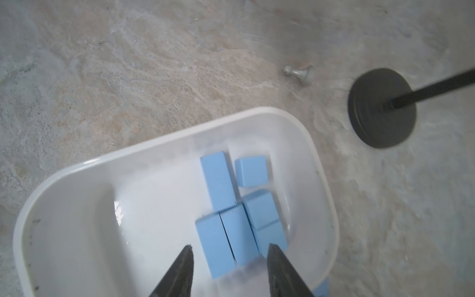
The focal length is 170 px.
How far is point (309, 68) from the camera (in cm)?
25.3
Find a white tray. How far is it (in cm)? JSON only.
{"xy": [80, 256], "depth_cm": 15.9}
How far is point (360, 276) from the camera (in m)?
0.240
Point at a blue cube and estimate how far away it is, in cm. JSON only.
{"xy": [251, 166], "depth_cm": 18.4}
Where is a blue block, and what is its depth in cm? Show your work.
Location: (241, 239)
Edges: (230, 208), (249, 261)
Size in pixels = sqrt((249 - 230)^2 + (261 - 208)^2) = 56 px
True size ≈ 5.9 cm
Distance = focal length * true size / size in pixels = 170 * 5.9 / 56 = 17.9 cm
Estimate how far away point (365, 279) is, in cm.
24.1
